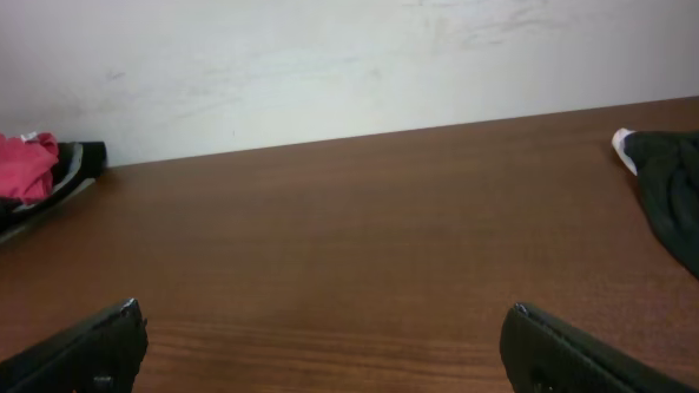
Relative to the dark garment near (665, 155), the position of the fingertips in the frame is lower.
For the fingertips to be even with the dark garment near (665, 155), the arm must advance 28.1cm.
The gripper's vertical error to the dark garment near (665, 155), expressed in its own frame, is 6.2cm down.
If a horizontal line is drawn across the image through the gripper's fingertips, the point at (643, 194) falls above it.
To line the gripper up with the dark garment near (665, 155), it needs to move 33.6cm right.
